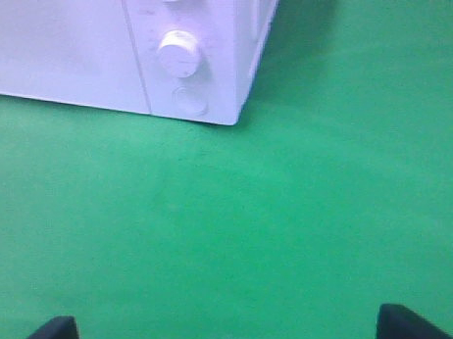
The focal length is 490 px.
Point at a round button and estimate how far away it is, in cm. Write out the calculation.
Pixel: (179, 56)
Edge pixels: (160, 44), (199, 63)
Apparent span = √((199 − 160)² + (63 − 44)²) = 43 px
Actual span ≈ 3.6 cm
Distance = focal length × actual span / apparent span = 490 × 3.6 / 43 = 41.0 cm
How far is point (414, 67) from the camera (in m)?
0.551
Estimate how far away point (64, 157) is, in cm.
50.3
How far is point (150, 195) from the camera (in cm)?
47.3
